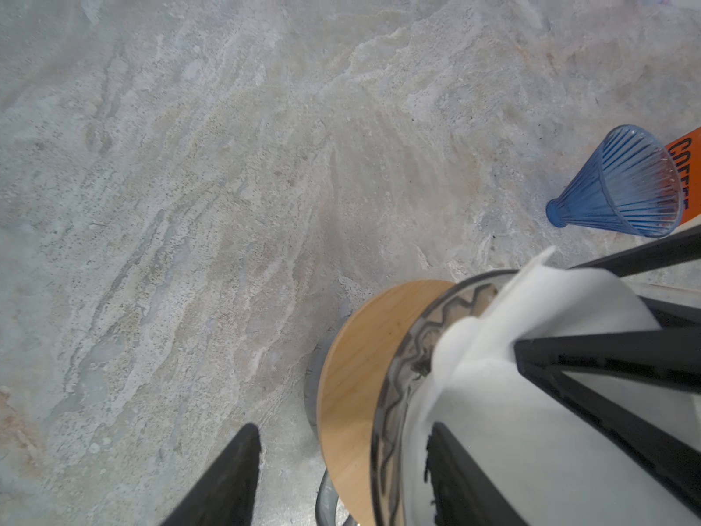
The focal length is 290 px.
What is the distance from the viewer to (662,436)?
0.093m

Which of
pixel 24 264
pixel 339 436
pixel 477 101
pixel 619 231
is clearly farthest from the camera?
pixel 477 101

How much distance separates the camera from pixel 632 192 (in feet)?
0.925

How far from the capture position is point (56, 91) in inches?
8.88

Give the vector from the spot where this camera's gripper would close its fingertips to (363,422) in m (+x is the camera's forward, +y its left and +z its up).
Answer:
(0.040, -0.008, -0.015)

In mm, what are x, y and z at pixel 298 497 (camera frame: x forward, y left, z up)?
(216, 39, -164)

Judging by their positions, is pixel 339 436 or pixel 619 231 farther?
pixel 619 231

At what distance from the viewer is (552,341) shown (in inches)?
4.26

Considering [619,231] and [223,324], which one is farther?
[619,231]

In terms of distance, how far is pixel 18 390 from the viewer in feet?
0.611

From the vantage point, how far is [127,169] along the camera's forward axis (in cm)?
22.8

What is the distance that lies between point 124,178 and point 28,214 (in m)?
0.065

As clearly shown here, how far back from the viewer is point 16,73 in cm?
22.1

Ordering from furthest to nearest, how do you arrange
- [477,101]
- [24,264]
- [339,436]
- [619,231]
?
1. [477,101]
2. [619,231]
3. [24,264]
4. [339,436]

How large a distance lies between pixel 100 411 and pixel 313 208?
20.6cm

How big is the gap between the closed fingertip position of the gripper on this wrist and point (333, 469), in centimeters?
4.6

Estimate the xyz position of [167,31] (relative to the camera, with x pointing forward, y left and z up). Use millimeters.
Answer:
(257, 160, 188)

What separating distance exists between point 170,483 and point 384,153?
0.302 m

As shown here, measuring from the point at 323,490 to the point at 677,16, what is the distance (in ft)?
2.522

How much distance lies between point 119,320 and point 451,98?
1.187 feet

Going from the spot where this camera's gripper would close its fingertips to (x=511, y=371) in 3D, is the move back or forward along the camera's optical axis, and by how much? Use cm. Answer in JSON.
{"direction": "forward", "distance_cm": 3.2}

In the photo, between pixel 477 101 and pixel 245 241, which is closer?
pixel 245 241

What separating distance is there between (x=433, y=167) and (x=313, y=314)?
18.3cm

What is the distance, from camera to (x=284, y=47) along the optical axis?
0.929ft

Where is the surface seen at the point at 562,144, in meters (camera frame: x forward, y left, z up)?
(0.355, -0.250, 0.130)

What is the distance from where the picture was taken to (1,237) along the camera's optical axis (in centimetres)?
19.9

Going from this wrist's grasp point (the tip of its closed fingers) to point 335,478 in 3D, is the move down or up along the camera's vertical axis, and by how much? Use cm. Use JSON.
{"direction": "down", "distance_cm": 3.5}
